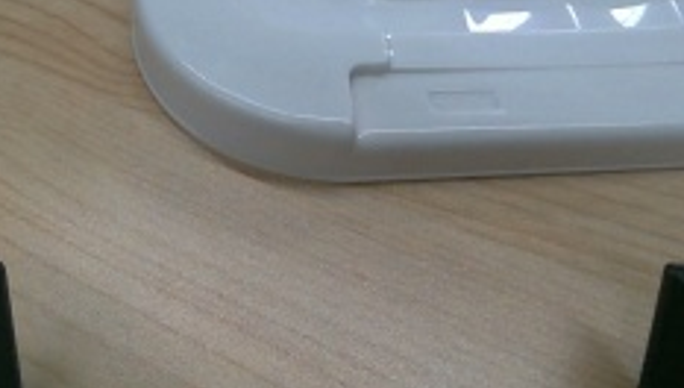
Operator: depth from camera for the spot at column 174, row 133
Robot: The estimated depth of the spot at column 174, row 133 from the camera is 11.6 cm.
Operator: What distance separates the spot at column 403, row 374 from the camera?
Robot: From the lens, the spot at column 403, row 374 is about 9.7 cm away.
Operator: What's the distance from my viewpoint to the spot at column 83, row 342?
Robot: From the lens, the spot at column 83, row 342 is about 9.4 cm away.
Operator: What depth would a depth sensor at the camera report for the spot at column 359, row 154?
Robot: The spot at column 359, row 154 sits 10.9 cm from the camera.
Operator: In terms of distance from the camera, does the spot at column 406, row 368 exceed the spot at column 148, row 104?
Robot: no
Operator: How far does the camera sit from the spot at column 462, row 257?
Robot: From the viewpoint of this photo, the spot at column 462, row 257 is 10.9 cm away.
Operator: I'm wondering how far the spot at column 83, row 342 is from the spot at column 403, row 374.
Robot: The spot at column 403, row 374 and the spot at column 83, row 342 sit about 5.0 cm from each other.
